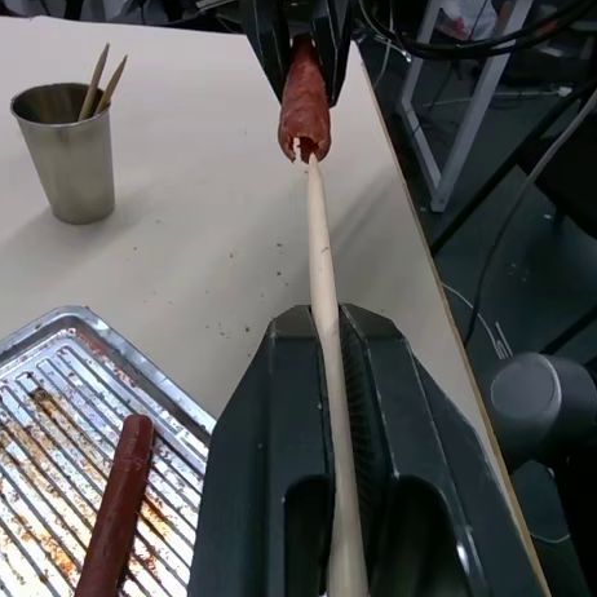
(1) How far should the jaws open to grab the metal cup? A rough figure will do.
Solution: ~54mm.
(2) Identify the one closer to the camera: the skewer or the sausage.
Solution: The skewer.
(3) The metal cup — real length? A rough figure will do.
Solution: ~98mm.
